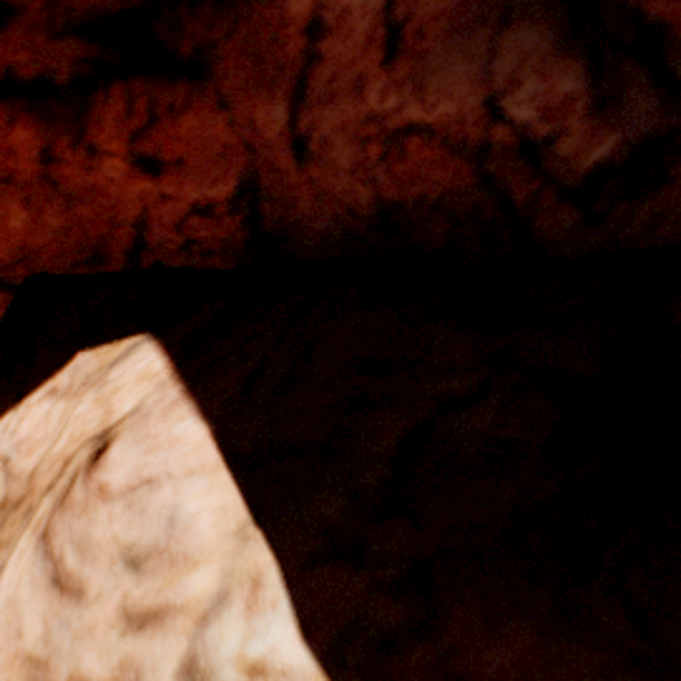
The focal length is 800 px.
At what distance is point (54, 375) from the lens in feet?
19.8

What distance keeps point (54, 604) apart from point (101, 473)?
736 millimetres

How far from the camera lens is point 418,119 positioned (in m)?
4.77

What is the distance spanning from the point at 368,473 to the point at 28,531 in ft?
7.47

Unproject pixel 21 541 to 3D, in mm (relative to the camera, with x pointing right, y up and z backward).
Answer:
(-1906, -1218, -5059)

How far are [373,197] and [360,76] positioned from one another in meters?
0.75

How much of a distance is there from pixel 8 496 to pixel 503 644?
12.3 feet

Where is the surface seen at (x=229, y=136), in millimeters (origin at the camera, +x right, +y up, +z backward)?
(-687, 1312, -5250)

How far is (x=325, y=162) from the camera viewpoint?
5124 mm

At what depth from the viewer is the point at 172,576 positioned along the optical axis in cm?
415

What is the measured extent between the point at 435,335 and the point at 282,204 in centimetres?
156

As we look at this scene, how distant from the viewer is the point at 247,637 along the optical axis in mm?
3801

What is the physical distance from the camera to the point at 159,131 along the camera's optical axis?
5.40 m

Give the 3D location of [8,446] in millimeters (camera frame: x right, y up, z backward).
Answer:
(-2335, -753, -5963)

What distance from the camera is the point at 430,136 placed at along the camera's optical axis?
4.79 metres

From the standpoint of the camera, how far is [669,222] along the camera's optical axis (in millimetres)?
4542

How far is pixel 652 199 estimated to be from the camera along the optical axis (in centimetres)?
452
